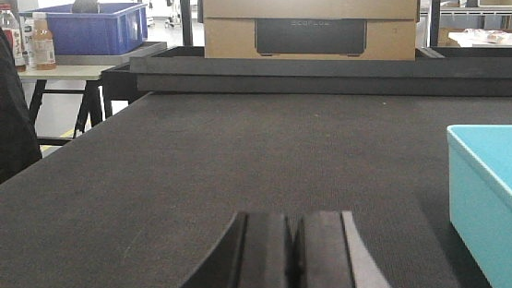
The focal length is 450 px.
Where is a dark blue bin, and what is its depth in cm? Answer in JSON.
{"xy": [88, 29], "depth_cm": 151.7}
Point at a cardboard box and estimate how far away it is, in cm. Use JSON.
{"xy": [308, 7], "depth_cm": 97.6}
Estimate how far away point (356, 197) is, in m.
0.531
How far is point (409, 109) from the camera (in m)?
0.887
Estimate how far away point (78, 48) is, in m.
1.540
